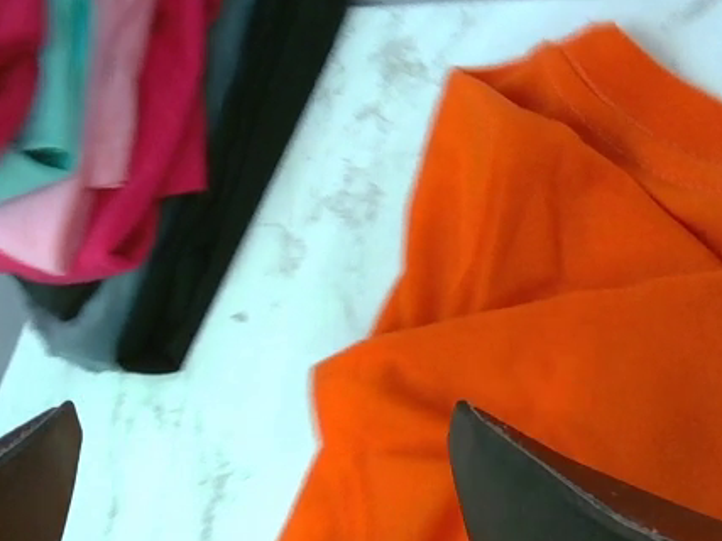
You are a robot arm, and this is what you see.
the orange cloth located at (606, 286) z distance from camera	198 mm
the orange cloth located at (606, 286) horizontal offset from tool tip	right: 103 mm
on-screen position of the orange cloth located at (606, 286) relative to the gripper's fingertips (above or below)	above
